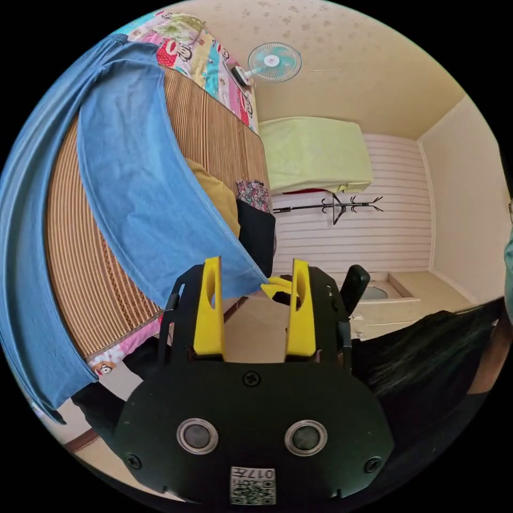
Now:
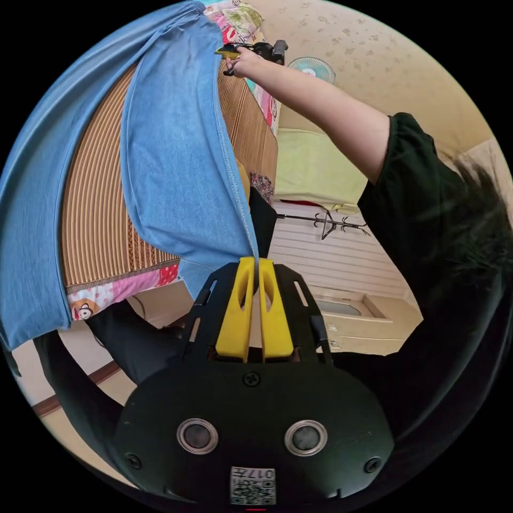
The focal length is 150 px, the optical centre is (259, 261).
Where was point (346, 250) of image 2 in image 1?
[360, 230]
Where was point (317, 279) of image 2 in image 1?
[335, 266]
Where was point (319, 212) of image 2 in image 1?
[325, 197]
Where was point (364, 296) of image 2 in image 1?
[388, 275]
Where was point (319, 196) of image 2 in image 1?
[321, 181]
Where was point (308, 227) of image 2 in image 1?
[317, 214]
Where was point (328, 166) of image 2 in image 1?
[323, 147]
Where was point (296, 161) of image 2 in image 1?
[288, 150]
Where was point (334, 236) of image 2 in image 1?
[345, 218]
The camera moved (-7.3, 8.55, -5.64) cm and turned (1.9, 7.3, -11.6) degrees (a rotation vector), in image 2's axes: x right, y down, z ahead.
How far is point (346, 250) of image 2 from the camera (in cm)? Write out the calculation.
In image 1: (360, 230)
Lens distortion: too large to triangulate
Depth by eye ≈ 241.1 cm
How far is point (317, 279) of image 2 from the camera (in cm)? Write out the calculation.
In image 1: (335, 266)
Lens distortion: too large to triangulate
Depth by eye ≈ 266.1 cm
